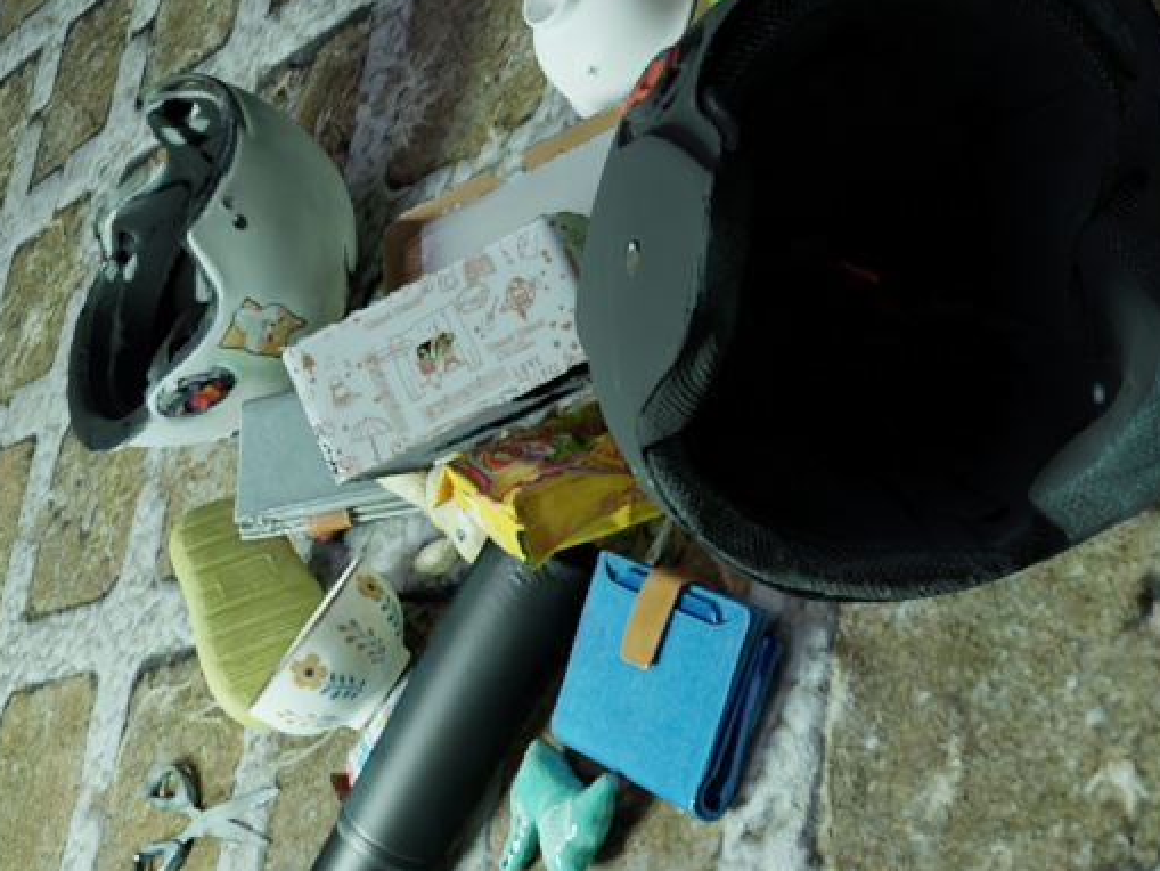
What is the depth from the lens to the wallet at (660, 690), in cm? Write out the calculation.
Edge pixels: (706, 586), (634, 784)
Real size across the view ≈ 10.3 cm
Size in pixels = sqrt((706 - 634)^2 + (784 - 586)^2) = 211 px
Focal length ≈ 2090 px
Distance = focal length * real size / size in pixels = 2090 * 10.3 / 211 = 102.0 cm
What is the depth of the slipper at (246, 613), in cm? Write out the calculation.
Edge pixels: (200, 505), (265, 729)
Real size across the view ≈ 15.1 cm
Size in pixels = sqrt((265 - 200)^2 + (729 - 505)^2) = 233 px
Distance = focal length * real size / size in pixels = 2090 * 15.1 / 233 = 135.4 cm
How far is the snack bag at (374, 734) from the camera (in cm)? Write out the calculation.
Edge pixels: (411, 670), (334, 791)
Real size across the view ≈ 8.4 cm
Size in pixels = sqrt((411 - 334)^2 + (791 - 670)^2) = 143 px
Distance = focal length * real size / size in pixels = 2090 * 8.4 / 143 = 122.8 cm
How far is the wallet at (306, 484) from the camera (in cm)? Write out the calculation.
Edge pixels: (234, 508), (417, 508)
Real size across the view ≈ 11.6 cm
Size in pixels = 417 - 234 = 183 px
Distance = focal length * real size / size in pixels = 2090 * 11.6 / 183 = 132.5 cm
